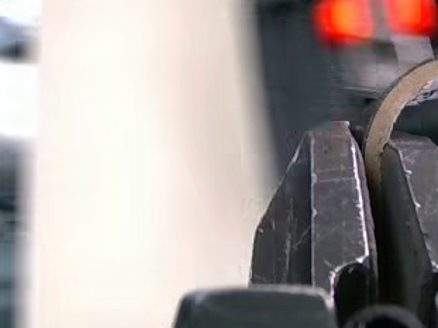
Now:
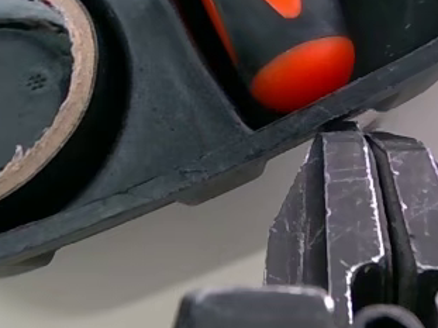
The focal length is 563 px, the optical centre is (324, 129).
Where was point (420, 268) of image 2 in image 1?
on the gripper
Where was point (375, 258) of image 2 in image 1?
on the gripper
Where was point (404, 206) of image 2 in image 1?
on the gripper
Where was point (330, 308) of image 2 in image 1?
on the gripper
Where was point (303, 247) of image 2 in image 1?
on the gripper
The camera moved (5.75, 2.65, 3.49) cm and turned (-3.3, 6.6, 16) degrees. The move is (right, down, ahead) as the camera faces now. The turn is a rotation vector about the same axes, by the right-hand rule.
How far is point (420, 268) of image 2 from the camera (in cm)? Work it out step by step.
Same point in image 1: it moves with the camera, so can't triangulate
Depth ≈ 6.3 cm
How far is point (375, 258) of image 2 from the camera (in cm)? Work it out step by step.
Same point in image 1: it moves with the camera, so can't triangulate
Depth ≈ 6.4 cm
